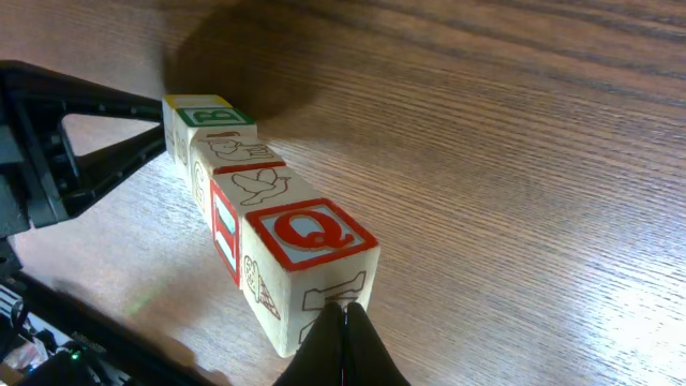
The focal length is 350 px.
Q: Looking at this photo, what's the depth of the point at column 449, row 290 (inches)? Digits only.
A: 7
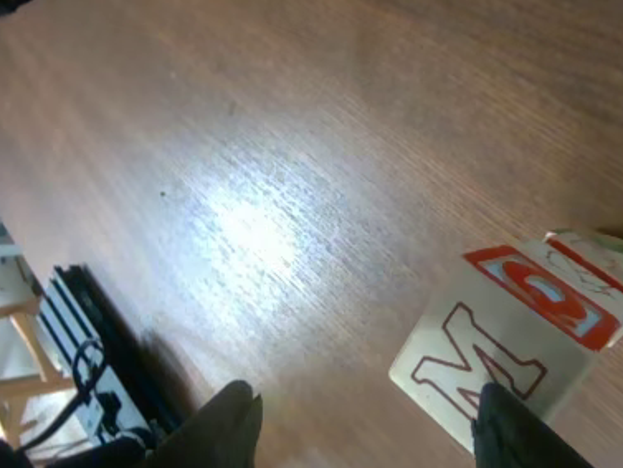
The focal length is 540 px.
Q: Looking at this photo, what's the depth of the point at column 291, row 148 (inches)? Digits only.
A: 13
